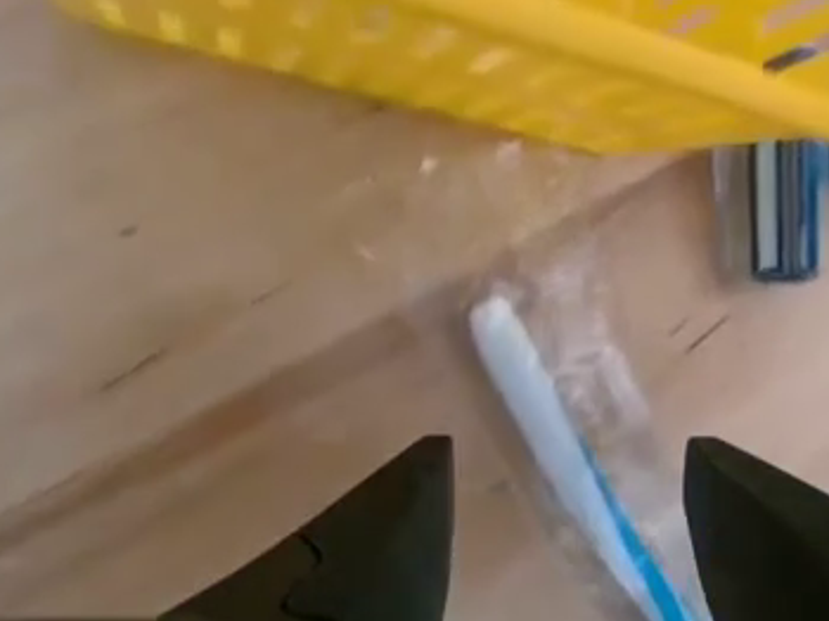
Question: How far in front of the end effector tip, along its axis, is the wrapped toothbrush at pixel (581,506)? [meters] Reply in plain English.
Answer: The remaining forward travel before the fingers are even with the wrapped toothbrush at pixel (581,506) is 0.013 meters.

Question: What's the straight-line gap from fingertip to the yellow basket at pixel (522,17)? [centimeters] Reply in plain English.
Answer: The separation between the fingertips and the yellow basket at pixel (522,17) measures 6.5 centimeters.

